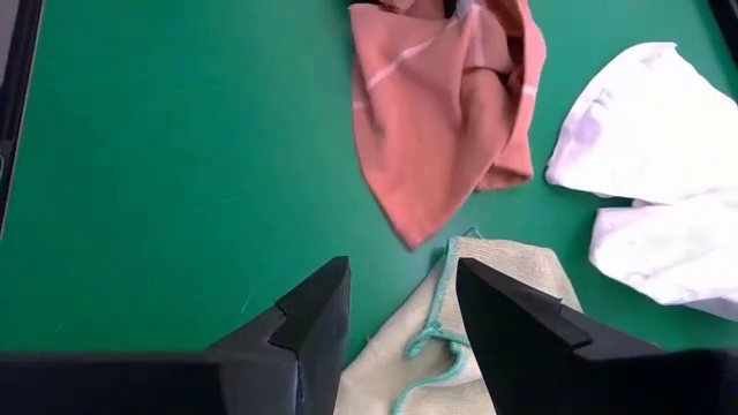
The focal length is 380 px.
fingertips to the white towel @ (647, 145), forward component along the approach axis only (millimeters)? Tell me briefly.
223 millimetres from the fingertips.
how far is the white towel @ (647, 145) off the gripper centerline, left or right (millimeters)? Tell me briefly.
Should be 226 millimetres right.
